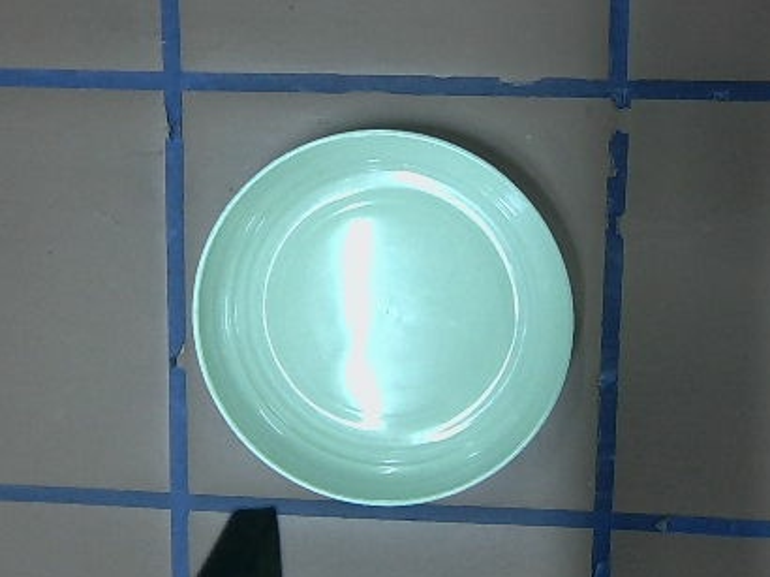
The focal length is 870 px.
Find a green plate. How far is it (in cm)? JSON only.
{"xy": [384, 314], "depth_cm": 48.3}
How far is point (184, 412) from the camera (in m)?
0.50
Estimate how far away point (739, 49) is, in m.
0.46
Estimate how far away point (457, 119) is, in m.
0.47
